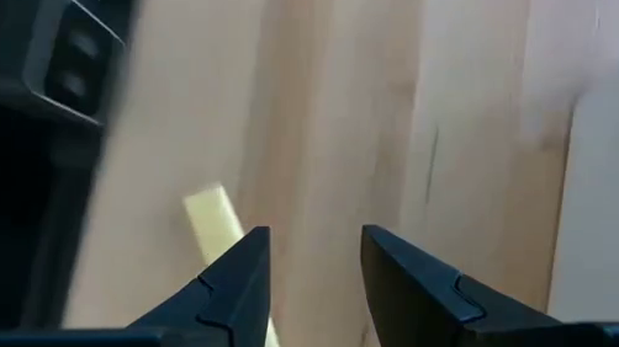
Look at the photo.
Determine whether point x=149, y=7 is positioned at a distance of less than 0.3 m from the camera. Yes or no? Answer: yes
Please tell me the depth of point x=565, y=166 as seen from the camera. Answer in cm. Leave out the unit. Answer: 17.6
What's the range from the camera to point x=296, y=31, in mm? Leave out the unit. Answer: 193
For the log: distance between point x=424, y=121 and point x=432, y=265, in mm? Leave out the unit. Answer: 112
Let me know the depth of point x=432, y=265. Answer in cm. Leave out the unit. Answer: 8.3
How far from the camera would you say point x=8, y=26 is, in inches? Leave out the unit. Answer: 5.5
